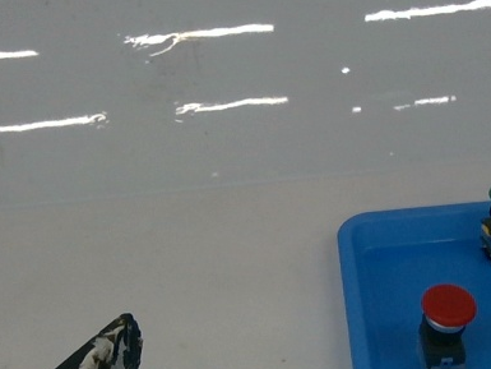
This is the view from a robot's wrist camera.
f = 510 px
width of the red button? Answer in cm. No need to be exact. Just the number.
4
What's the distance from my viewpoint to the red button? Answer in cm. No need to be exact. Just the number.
36
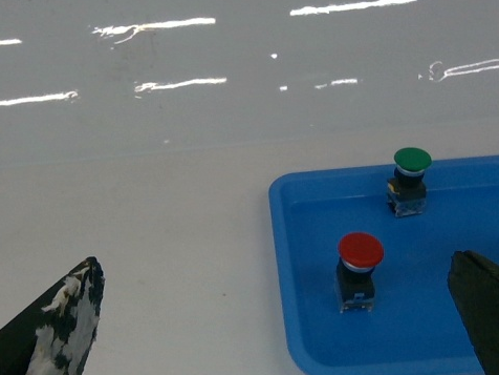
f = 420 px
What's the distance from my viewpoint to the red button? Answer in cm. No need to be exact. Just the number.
36
